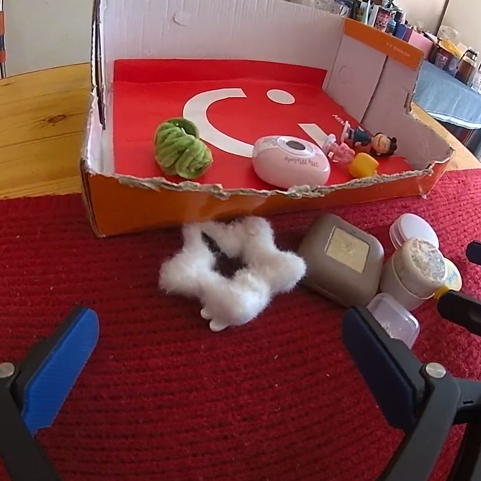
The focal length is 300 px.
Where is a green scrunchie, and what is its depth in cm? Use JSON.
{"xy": [180, 149], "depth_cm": 16.1}
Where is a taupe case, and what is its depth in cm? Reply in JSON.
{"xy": [341, 257], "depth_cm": 14.0}
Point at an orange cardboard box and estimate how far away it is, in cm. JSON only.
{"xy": [141, 208], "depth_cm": 13.3}
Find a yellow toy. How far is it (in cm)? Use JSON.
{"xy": [362, 164], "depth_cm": 20.1}
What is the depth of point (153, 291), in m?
0.133
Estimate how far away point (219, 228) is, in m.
0.150
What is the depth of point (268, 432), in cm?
9.8
